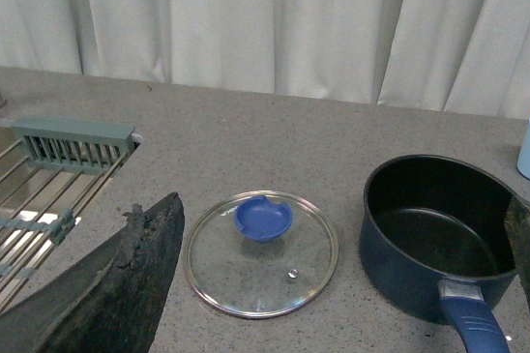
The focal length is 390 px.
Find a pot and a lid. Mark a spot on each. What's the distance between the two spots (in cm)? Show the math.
Pot: at (436, 253), depth: about 43.3 cm
Lid: at (255, 273), depth: about 40.1 cm
Offset in the image plane: about 20.0 cm
Depth offset = 43.3 - 40.1 = 3.2 cm
Straight-line distance = sqrt(offset in the image plane^2 + depth offset^2) = sqrt(20.0^2 + 3.2^2) = 20.3 cm
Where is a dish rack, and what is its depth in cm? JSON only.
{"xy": [60, 160], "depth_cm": 64.2}
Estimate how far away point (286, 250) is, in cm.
42.9
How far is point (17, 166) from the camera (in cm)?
61.2
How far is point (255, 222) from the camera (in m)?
0.40
